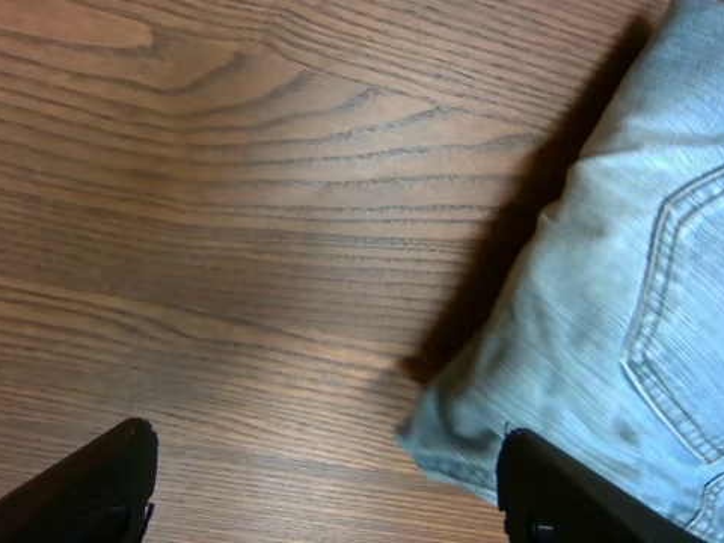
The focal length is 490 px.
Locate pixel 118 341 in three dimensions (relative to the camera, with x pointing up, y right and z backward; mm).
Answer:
(-34, -118, -229)

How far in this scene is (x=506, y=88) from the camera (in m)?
0.24

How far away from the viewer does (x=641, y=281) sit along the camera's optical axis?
20.7 cm

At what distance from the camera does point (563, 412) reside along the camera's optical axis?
0.713 feet

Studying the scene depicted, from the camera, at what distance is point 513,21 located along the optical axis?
23.4cm

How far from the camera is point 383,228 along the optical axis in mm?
243

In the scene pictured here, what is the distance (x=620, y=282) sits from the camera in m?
0.21

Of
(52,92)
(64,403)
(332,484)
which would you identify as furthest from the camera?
(332,484)

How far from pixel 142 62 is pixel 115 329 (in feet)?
0.40

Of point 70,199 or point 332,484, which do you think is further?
point 332,484

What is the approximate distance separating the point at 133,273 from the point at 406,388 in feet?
0.49

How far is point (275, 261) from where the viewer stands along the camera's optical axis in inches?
9.29

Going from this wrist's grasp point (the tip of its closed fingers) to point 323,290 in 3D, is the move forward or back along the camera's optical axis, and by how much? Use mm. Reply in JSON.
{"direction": "forward", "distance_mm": 148}

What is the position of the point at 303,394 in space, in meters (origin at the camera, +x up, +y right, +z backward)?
(-0.064, -0.030, -0.253)

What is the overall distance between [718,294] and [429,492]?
0.17 metres

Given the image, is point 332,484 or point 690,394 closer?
point 690,394

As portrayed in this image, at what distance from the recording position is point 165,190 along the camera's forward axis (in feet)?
0.72

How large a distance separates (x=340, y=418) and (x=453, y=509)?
91 millimetres

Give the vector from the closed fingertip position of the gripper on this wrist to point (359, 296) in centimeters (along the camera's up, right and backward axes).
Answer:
(2.1, 0.5, -15.3)

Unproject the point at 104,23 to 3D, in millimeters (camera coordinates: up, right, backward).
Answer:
(106, -110, -201)

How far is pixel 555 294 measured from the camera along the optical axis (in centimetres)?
21.3

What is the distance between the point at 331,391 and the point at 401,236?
88mm

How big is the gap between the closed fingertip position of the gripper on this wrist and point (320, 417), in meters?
0.17

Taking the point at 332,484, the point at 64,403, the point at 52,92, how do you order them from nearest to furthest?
the point at 52,92
the point at 64,403
the point at 332,484

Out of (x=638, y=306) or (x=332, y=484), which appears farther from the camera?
(x=332, y=484)

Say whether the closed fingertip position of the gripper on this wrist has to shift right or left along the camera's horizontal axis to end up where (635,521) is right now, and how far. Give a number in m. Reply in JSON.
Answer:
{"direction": "right", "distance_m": 0.041}

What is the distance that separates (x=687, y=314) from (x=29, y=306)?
29.0 cm
